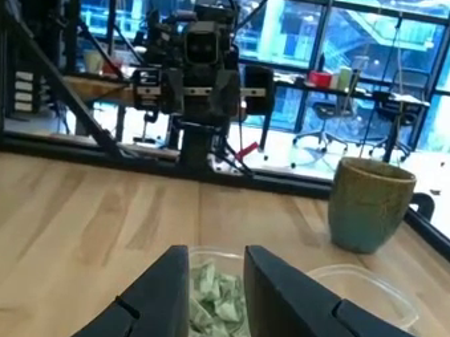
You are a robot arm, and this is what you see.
Could you estimate how far the cup at (x=375, y=185) is from the camera? Use m.
0.547 m

open gripper how much for the cup at (x=375, y=185)? Use m.
0.091 m

